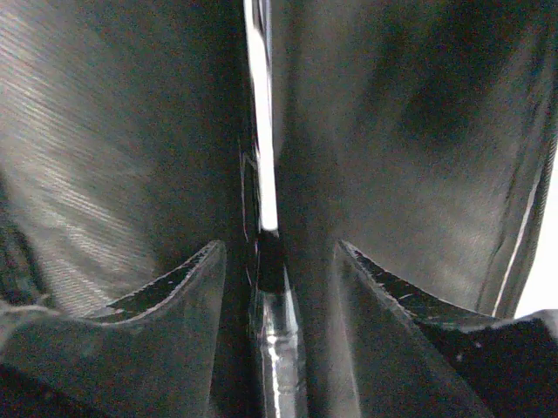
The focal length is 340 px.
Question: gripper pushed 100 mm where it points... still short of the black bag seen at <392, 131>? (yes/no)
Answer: no

